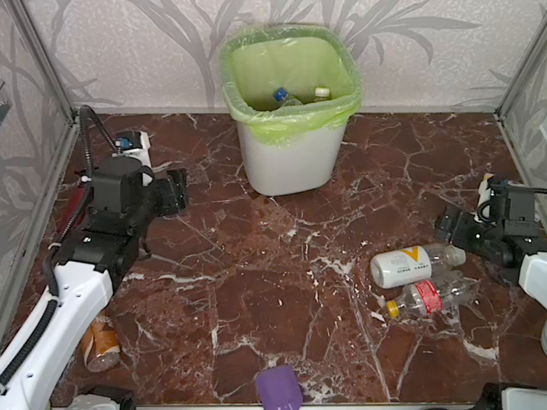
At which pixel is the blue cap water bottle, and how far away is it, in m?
(282, 94), 1.060 m
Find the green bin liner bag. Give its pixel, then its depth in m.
(285, 84), 1.081 m
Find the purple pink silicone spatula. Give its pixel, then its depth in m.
(281, 392), 0.788 m
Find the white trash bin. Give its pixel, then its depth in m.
(304, 164), 1.058 m
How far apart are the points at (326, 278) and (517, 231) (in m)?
0.380
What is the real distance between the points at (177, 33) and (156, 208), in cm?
54.1
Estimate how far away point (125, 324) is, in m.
0.873
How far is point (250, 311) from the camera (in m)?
0.896
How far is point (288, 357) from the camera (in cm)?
83.6
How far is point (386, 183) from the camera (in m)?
1.095
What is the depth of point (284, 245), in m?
0.983
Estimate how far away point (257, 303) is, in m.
0.902
